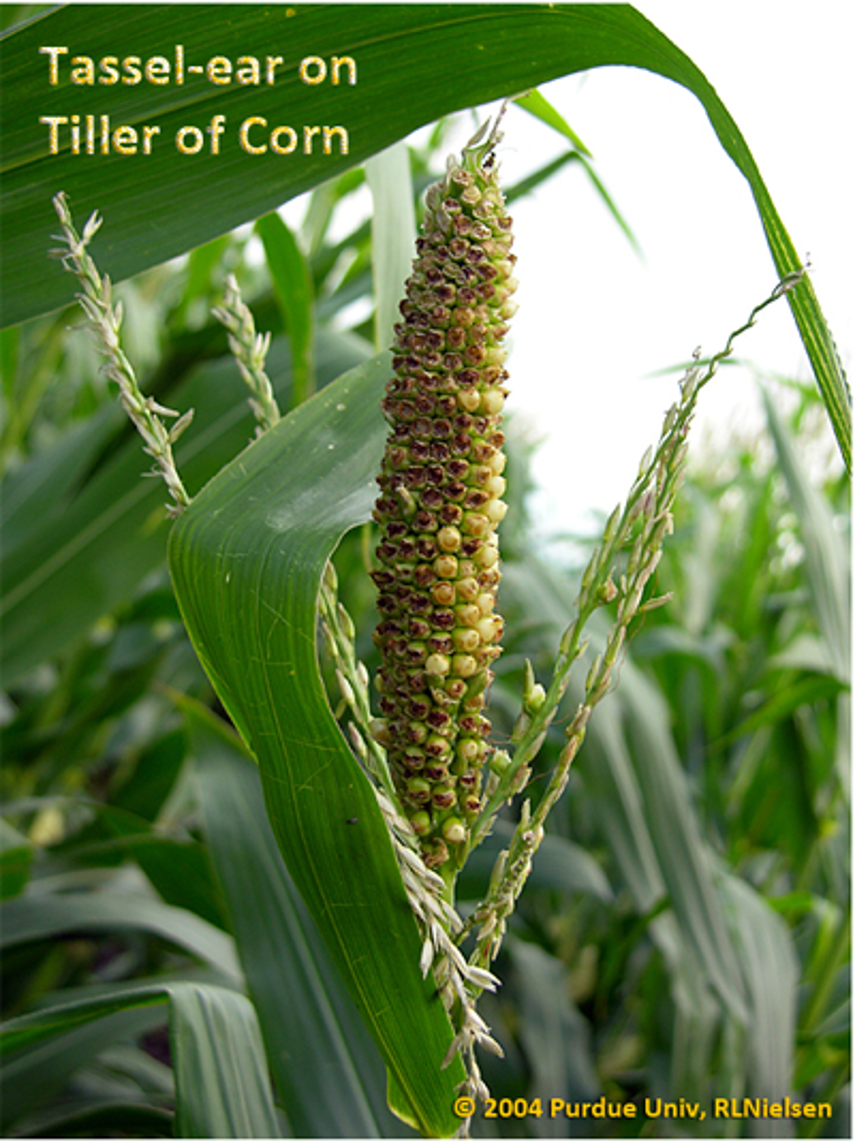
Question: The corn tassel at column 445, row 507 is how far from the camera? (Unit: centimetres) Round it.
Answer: 23 cm

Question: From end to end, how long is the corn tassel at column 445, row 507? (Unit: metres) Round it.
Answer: 0.14 m

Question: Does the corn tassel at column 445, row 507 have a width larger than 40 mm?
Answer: Nope

